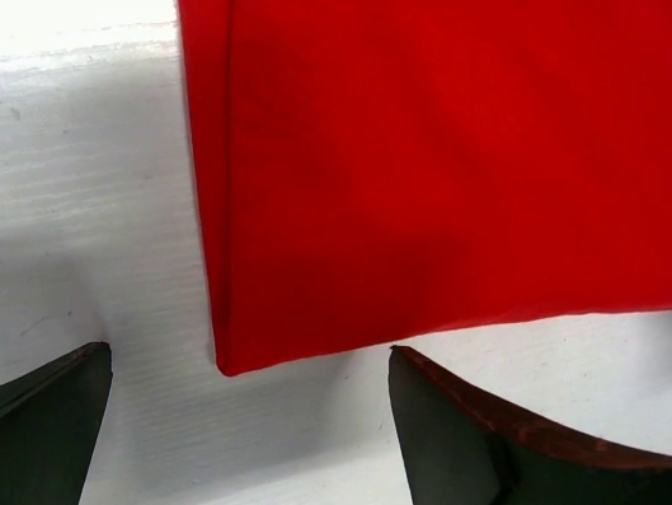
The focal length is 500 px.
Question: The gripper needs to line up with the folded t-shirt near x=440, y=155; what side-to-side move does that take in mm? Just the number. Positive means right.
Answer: 58

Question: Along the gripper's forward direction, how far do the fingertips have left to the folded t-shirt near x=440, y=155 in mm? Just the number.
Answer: 48

